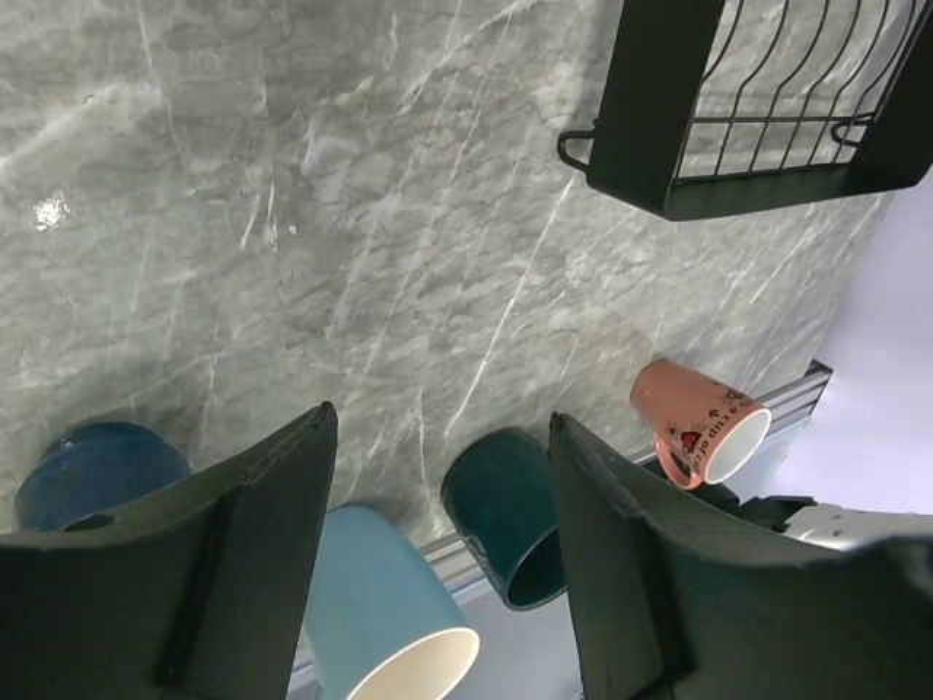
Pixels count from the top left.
How much further along its pointing direction must the tool tip go to reach the level of the orange-pink mug? Round it. Tell me briefly.
Answer: Looks like 14 cm.
How far are the pincers' tips from the light blue cup? Round it. Tell me briefly.
Answer: 17 cm in a straight line.
Need to know: does aligning with the orange-pink mug require a leftward move of the jaws? (yes/no)
Answer: no
